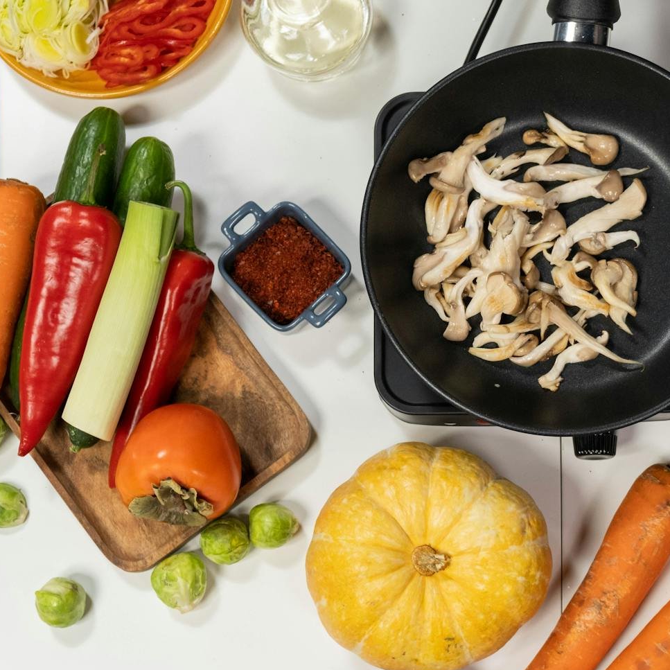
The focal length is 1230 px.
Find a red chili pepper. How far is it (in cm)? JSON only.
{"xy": [167, 332], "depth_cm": 84.8}
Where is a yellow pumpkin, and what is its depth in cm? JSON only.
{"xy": [427, 560], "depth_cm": 80.6}
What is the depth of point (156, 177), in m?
0.862
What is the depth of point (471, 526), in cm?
81.7
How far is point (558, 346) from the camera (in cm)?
85.0
